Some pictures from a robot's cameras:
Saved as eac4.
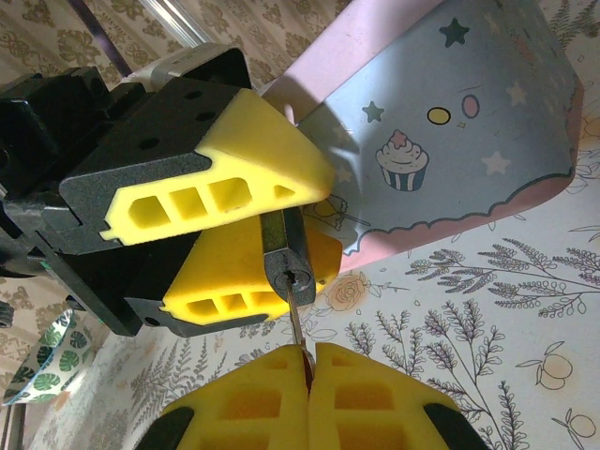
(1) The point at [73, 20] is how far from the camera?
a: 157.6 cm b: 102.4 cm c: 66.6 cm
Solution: c
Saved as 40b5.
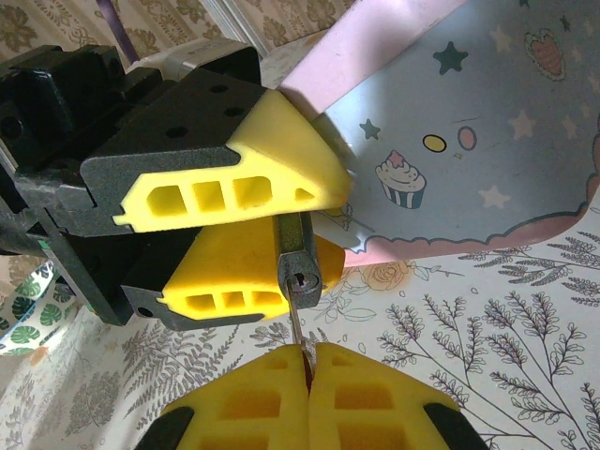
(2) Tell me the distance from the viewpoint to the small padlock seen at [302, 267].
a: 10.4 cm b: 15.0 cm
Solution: a
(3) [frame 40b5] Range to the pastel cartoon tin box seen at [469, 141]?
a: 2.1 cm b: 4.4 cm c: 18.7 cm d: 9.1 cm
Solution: d
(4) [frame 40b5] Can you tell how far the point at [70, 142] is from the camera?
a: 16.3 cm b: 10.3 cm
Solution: b
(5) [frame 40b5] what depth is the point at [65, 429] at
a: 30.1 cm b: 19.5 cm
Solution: a
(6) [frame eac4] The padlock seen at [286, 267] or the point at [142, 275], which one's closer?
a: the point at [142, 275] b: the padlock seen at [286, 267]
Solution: b
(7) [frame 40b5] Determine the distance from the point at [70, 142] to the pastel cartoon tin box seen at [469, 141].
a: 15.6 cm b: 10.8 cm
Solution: b
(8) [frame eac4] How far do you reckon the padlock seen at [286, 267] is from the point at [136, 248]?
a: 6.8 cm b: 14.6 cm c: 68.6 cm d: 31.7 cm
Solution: a
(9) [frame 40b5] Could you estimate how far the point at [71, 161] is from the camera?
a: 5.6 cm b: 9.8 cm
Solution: b
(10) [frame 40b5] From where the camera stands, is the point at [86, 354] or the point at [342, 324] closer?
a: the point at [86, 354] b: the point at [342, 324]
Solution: b
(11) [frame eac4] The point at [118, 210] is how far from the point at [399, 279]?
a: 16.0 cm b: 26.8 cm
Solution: a
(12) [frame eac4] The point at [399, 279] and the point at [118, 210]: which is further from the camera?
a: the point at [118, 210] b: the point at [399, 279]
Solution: b
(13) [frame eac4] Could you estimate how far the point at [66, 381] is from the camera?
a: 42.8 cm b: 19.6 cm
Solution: a
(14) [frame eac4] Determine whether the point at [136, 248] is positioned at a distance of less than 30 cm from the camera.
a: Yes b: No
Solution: a
